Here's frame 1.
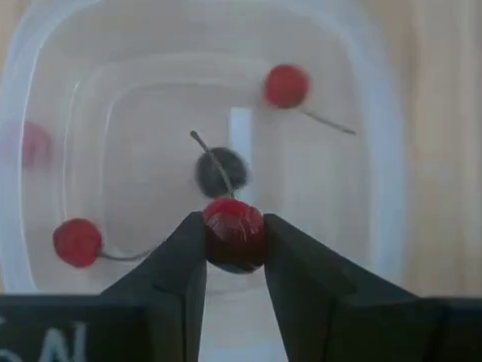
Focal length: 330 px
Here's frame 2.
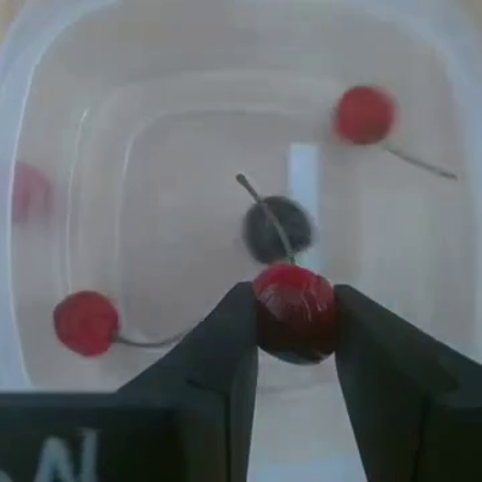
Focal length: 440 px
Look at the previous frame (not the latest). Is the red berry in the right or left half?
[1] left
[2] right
[1]
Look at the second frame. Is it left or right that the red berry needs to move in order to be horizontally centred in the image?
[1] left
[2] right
[2]
